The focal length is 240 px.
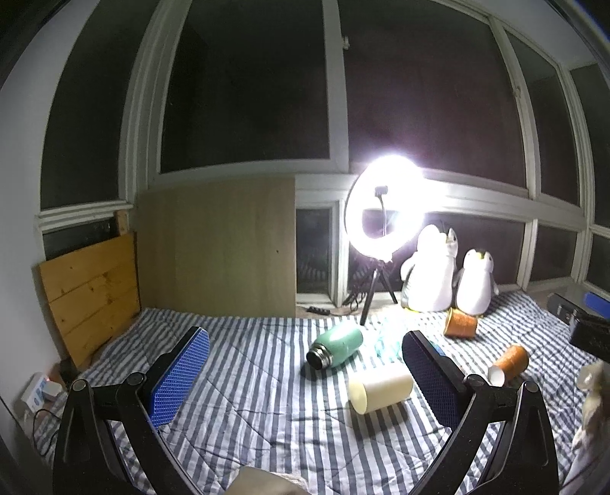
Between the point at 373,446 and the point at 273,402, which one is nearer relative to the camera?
the point at 373,446

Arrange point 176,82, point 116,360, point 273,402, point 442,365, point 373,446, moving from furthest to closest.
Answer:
point 176,82 → point 116,360 → point 273,402 → point 373,446 → point 442,365

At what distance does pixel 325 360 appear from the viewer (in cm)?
43.0

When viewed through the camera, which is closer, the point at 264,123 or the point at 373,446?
the point at 373,446

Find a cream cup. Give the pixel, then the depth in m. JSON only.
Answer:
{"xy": [380, 387], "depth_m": 0.319}

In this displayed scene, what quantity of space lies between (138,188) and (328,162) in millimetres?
680

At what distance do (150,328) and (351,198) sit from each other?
653mm

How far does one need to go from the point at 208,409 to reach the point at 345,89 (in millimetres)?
891

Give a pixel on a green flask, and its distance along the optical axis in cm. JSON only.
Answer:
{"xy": [336, 347], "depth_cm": 44.4}

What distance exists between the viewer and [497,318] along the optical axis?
1.775ft

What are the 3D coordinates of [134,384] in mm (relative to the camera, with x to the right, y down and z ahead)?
(-64, 46, 62)

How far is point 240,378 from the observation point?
42.1 centimetres

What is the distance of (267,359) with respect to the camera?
48.6 cm

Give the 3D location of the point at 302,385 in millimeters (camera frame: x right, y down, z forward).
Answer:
(-5, 240, 409)

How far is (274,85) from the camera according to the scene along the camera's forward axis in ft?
1.987

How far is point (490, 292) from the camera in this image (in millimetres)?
570

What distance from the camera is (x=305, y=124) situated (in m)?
0.640

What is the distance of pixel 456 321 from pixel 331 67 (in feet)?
2.751

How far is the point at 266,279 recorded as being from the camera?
26.02 inches
